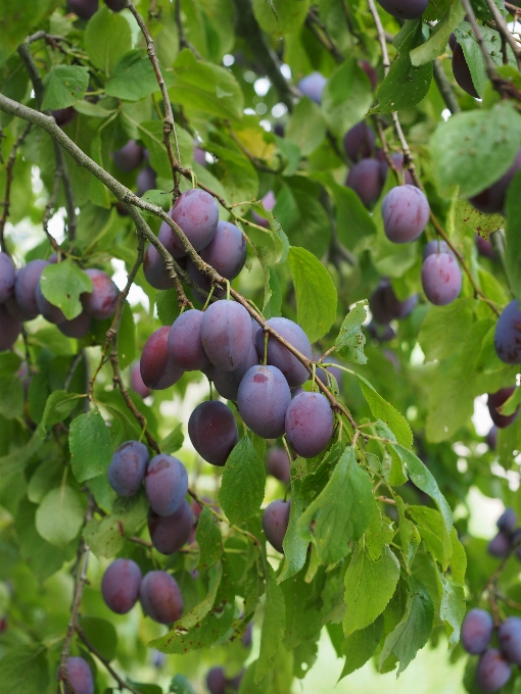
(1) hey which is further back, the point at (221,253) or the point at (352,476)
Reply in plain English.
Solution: The farther one is the point at (221,253).
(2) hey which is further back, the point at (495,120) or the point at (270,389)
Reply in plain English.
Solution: The farther one is the point at (270,389).
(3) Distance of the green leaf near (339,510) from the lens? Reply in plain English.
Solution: It's 56.1 centimetres away.
